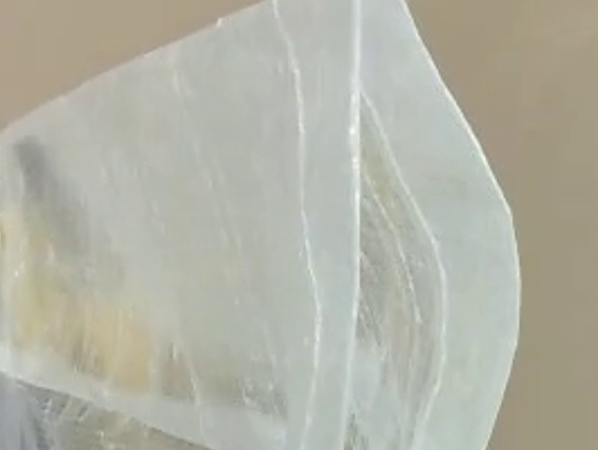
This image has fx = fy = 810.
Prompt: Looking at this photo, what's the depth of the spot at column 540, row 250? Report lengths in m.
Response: 0.475 m

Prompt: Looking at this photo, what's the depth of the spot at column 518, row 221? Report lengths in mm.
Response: 461 mm

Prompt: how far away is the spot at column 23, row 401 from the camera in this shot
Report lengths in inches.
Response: 10.8 in

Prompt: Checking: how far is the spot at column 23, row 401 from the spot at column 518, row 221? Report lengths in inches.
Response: 11.8 in

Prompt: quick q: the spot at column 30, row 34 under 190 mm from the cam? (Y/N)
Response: N

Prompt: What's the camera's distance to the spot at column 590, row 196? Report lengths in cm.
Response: 49.9 cm

